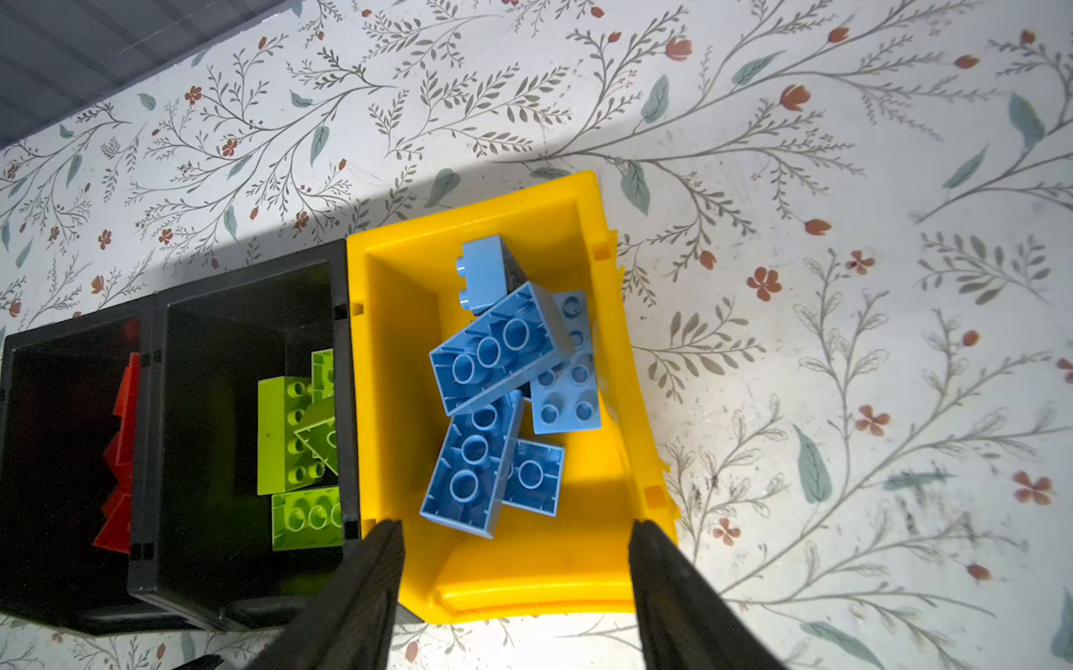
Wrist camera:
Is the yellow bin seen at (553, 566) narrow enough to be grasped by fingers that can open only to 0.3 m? Yes.
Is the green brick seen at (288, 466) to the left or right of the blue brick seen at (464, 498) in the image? Left.
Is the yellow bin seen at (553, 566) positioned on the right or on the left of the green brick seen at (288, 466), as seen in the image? Right.
